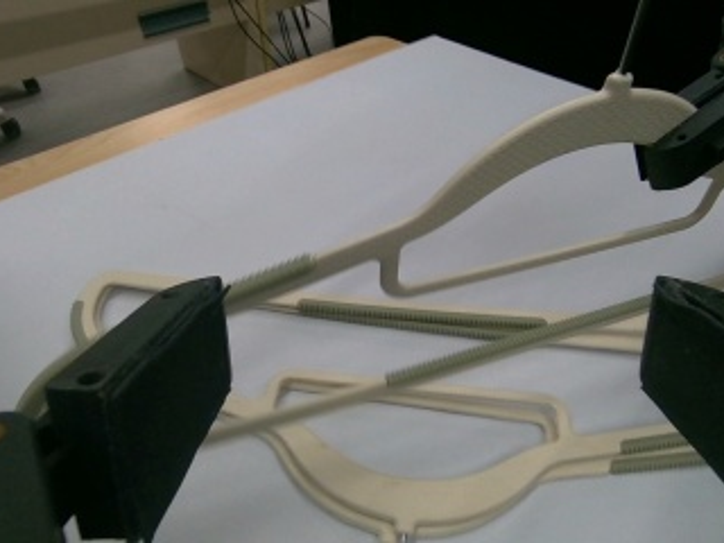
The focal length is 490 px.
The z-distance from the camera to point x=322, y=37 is 2.00 m.
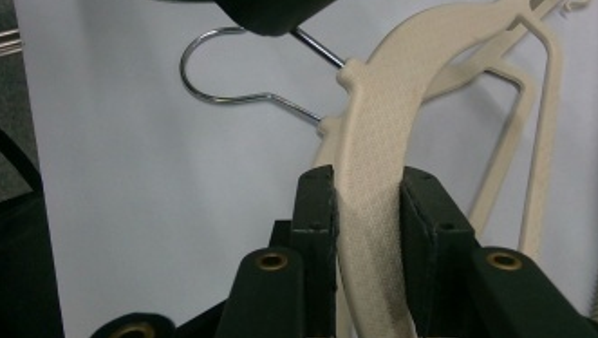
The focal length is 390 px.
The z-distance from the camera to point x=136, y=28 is 0.20 m.
